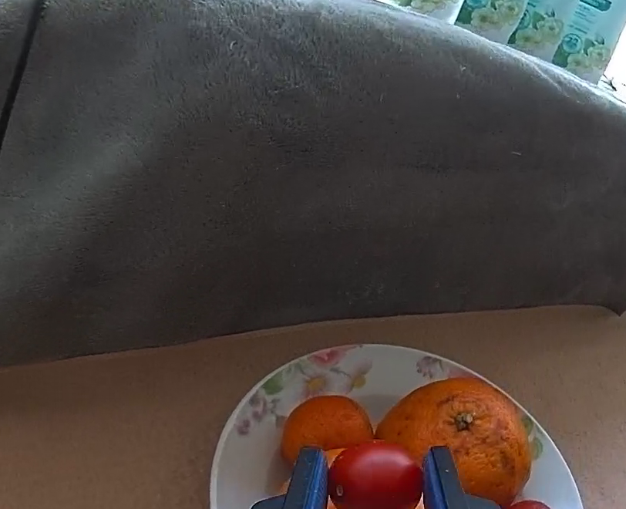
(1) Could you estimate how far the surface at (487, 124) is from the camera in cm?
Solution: approx. 21.9cm
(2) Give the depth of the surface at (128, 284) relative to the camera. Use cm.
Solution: approx. 19.6cm
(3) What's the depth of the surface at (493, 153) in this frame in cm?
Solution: approx. 23.3cm
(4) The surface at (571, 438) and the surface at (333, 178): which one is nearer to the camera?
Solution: the surface at (333, 178)
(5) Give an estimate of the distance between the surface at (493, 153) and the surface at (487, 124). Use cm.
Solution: approx. 2.0cm
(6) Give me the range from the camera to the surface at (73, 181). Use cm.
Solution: approx. 16.6cm
